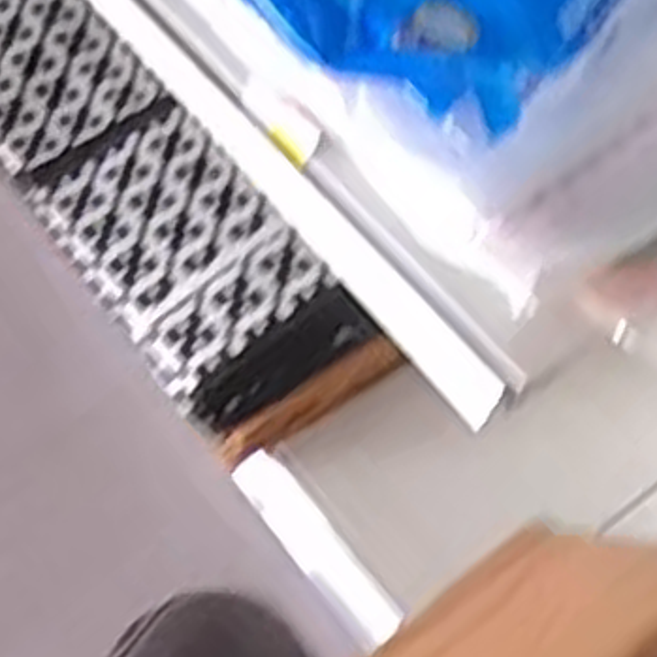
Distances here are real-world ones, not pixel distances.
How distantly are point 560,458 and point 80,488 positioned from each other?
498 millimetres

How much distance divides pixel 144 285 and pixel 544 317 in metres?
0.470

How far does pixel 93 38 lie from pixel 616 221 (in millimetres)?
689

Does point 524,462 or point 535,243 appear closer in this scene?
point 535,243

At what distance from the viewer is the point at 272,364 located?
3.389ft

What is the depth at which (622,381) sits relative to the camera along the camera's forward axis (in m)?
1.039

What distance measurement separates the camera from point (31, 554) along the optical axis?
1.276 meters

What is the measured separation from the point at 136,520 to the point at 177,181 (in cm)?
37.8

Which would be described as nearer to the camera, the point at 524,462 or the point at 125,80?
the point at 524,462

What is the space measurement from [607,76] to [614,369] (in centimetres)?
39.9

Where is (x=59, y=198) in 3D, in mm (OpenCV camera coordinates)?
(-240, -117, 1150)

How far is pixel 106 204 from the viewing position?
3.717ft

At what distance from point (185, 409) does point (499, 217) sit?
41.0cm

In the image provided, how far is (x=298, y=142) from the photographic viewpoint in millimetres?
782

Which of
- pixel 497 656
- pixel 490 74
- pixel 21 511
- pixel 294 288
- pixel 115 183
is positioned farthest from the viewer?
pixel 21 511

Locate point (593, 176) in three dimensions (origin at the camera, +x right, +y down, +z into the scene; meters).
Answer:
(0.152, -0.087, 0.720)

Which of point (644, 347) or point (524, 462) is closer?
point (644, 347)

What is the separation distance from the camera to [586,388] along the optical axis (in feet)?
3.437

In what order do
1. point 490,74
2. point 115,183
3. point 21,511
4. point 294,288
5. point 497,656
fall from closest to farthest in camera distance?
point 497,656 < point 490,74 < point 294,288 < point 115,183 < point 21,511

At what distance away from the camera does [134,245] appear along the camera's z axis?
1.104 meters

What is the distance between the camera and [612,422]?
3.442ft

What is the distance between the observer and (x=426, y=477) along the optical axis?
1083mm

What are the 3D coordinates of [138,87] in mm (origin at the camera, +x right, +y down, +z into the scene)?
(-184, -233, 1232)
